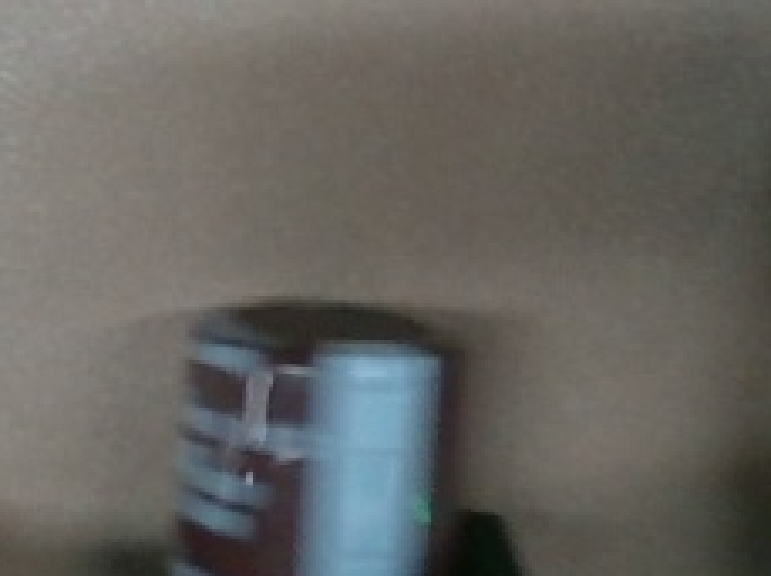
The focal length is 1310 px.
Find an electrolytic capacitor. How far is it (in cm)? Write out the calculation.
Pixel: (301, 567)
Endpoints: (173, 551), (435, 572)
Apparent size = √((435 − 173)² + (572 − 551)²) = 263 px
Real size ≈ 2.8 cm
Depth = focal length × real size ÷ apparent size = 1310 × 2.8 ÷ 263 = 13.9 cm
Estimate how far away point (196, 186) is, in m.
0.15
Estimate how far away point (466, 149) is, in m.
0.15
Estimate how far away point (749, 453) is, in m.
0.15
